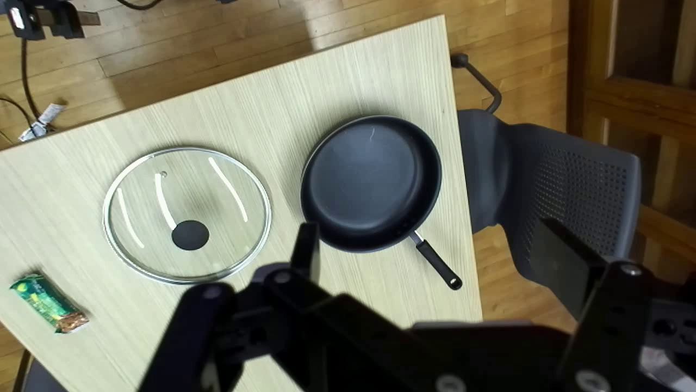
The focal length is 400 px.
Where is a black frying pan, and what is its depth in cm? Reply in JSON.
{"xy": [373, 169], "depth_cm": 78.9}
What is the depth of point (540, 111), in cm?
182.8
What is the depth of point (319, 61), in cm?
67.5
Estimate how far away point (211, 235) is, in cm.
74.4
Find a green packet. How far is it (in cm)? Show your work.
Pixel: (35, 289)
Edges: (23, 278), (77, 329)
Size in pixels = √((77 - 23)² + (329 - 278)²) = 74 px
Real size ≈ 12.9 cm
Distance from the camera = focal length × real size / size in pixels = 400 × 12.9 / 74 = 69.7 cm
